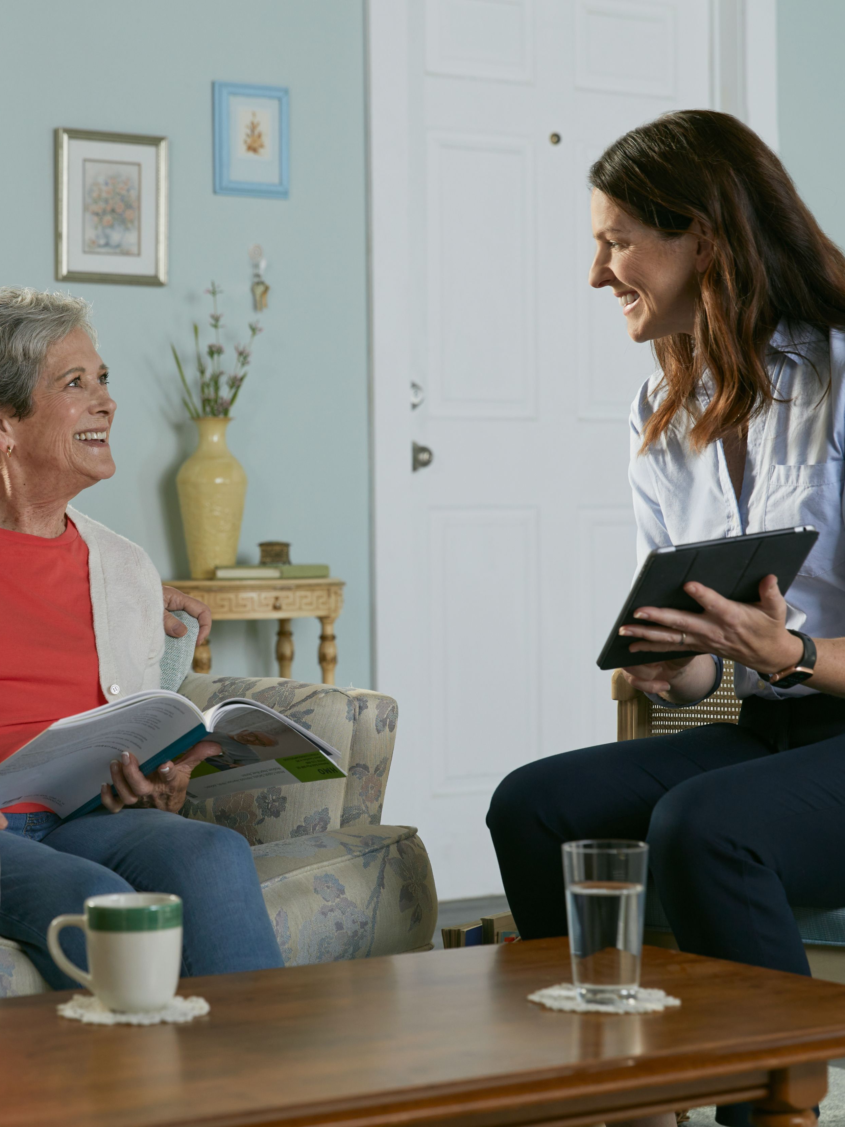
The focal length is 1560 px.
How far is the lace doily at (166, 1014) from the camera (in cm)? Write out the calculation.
Edges: (56, 1009), (209, 1011)
True span ≈ 11.8 cm
Span in the image = √((209 − 56)² + (1011 − 1009)²) = 153 px
Depth = focal length × true span ÷ span in the image = 1560 × 11.8 ÷ 153 = 120.3 cm
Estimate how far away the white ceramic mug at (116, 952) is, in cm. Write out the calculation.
Edges: (47, 949), (181, 949)
True span ≈ 10.2 cm
Span in the image = 181 − 47 = 134 px
Depth = focal length × true span ÷ span in the image = 1560 × 10.2 ÷ 134 = 118.7 cm
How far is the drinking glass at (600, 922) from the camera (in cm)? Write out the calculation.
Edges: (605, 839), (605, 1004)
True span ≈ 12.5 cm
Span in the image = 1004 − 839 = 165 px
Depth = focal length × true span ÷ span in the image = 1560 × 12.5 ÷ 165 = 118.2 cm
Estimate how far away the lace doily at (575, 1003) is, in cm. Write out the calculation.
Edges: (527, 996), (679, 1004)
True span ≈ 11.9 cm
Span in the image = √((679 − 527)² + (1004 − 996)²) = 152 px
Depth = focal length × true span ÷ span in the image = 1560 × 11.9 ÷ 152 = 122.1 cm
